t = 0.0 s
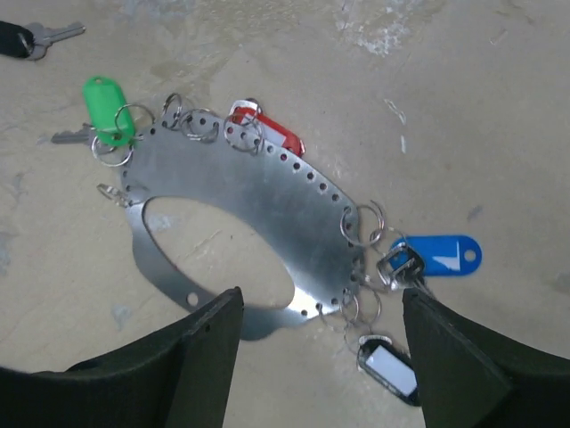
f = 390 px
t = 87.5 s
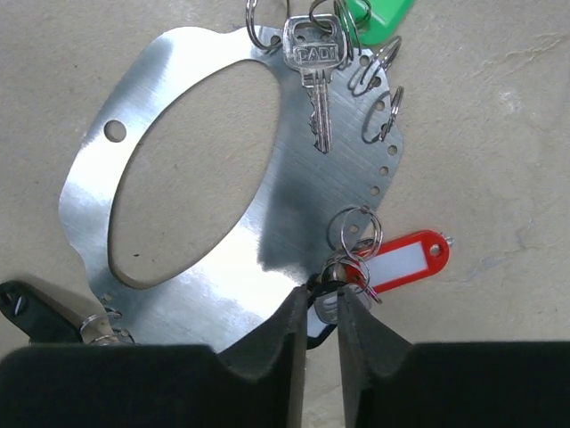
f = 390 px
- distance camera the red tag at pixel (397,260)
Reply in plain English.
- About 17.8 centimeters.
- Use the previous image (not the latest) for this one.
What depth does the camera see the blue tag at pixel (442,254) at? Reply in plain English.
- 20.1 centimeters from the camera.
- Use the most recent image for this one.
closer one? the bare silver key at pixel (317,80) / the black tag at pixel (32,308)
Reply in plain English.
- Pretty sure it's the bare silver key.
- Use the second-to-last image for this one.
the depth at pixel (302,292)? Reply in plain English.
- Looks like 22.8 centimeters.
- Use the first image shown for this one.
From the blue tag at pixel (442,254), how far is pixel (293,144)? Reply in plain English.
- Approximately 10.5 centimeters.
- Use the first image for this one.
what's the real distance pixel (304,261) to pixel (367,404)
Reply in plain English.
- About 9.0 centimeters, straight-line.
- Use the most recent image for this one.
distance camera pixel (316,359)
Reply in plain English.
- Looks like 19.5 centimeters.
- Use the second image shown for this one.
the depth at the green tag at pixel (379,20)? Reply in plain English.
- I'd estimate 15.0 centimeters.
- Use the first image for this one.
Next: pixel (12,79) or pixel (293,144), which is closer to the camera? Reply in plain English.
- That's pixel (293,144).
